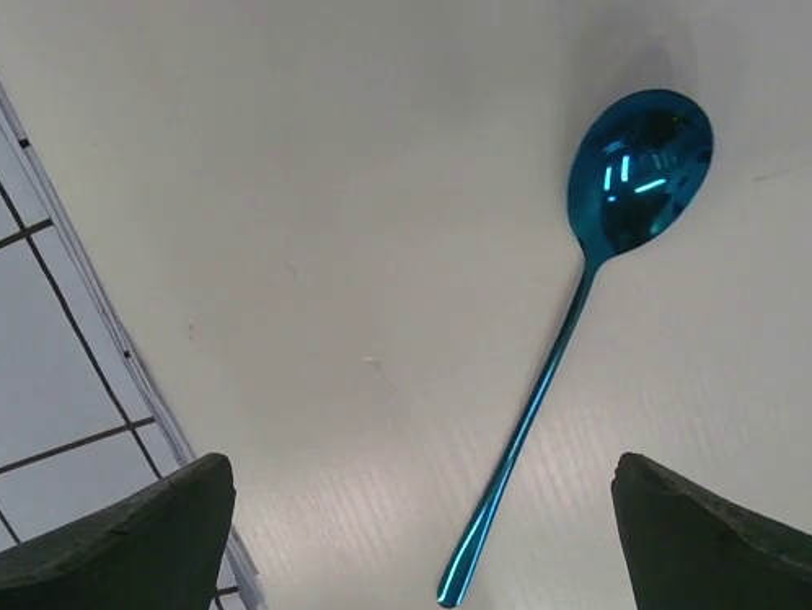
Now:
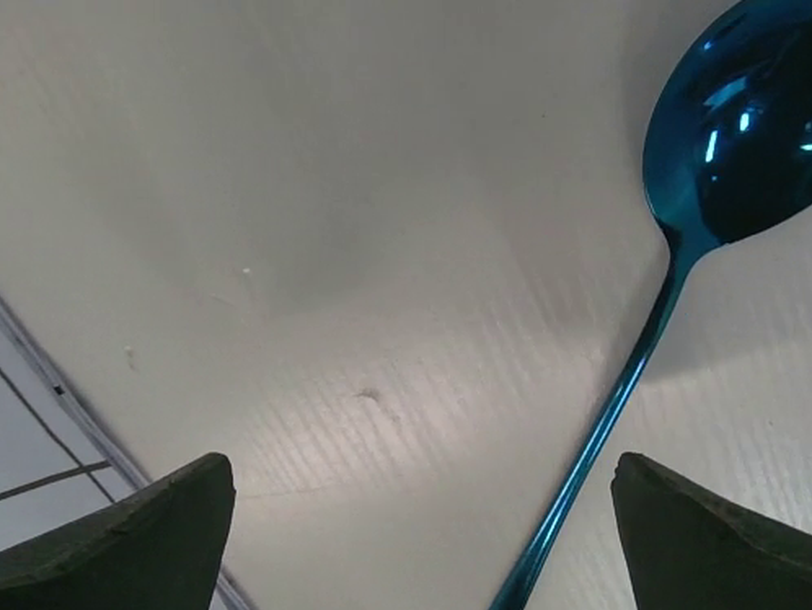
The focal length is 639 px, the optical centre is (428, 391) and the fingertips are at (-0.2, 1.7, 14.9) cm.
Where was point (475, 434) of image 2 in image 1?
[449, 395]
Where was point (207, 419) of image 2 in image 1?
[244, 383]
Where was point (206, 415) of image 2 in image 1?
[243, 379]
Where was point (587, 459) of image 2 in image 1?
[532, 413]
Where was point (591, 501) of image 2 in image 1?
[531, 452]
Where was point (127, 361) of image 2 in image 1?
[188, 332]
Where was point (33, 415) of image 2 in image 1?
[99, 375]
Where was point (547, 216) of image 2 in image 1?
[503, 231]
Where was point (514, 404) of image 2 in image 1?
[478, 370]
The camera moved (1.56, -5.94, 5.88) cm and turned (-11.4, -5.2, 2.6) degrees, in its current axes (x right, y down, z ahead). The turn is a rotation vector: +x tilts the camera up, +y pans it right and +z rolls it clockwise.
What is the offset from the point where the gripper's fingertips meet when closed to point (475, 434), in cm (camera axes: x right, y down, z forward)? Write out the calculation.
Same point in image 1: (449, 395)
Lens distortion: small
Corrected for the turn = (449, 395) rotated by (11.4, 5.2, -2.6) degrees = (506, 263)
Shift in y = 263 − 434 = -171 px
Pixels from centre = 263 − 391 = -128 px
Depth = (focal length × move down − pixels from centre × move ahead) ÷ shift = (639 × (-5.94) − (-128) × 5.88) ÷ (-171) = (-3795.66 − (-752.64)) ÷ (-171) = -3043.02 ÷ (-171) = 17.8 cm
Right of the camera = (x − centre x) × depth ÷ focal length = (475 − 428) × 17.8 ÷ 639 = 1.3 cm
Down from the camera = (y − centre y) × depth ÷ focal length = (434 − 391) × 17.8 ÷ 639 = 1.2 cm
Offset = (right, down, depth) − fingertips = (1.3, 1.2, 17.8) − (-0.2, 1.7, 14.9) = (1.5, -0.5, 2.9) cm
Between the fingers? no
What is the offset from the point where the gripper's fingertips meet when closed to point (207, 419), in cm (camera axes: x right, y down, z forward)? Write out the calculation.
Same point in image 1: (244, 383)
Lens distortion: small
Corrected for the turn = (244, 383) rotated by (11.4, 5.2, -2.6) degrees = (299, 263)
Shift in y = 263 − 419 = -156 px
Pixels from centre = 263 − 391 = -128 px
Depth = (focal length × move down − pixels from centre × move ahead) ÷ shift = (639 × (-5.94) − (-128) × 5.88) ÷ (-156) = (-3795.66 − (-752.64)) ÷ (-156) = -3043.02 ÷ (-156) = 19.5 cm
Right of the camera = (x − centre x) × depth ÷ focal length = (207 − 428) × 19.5 ÷ 639 = -6.7 cm
Down from the camera = (y − centre y) × depth ÷ focal length = (419 − 391) × 19.5 ÷ 639 = 0.9 cm
Offset = (right, down, depth) − fingertips = (-6.7, 0.9, 19.5) − (-0.2, 1.7, 14.9) = (-6.5, -0.8, 4.6) cm
Between the fingers? no
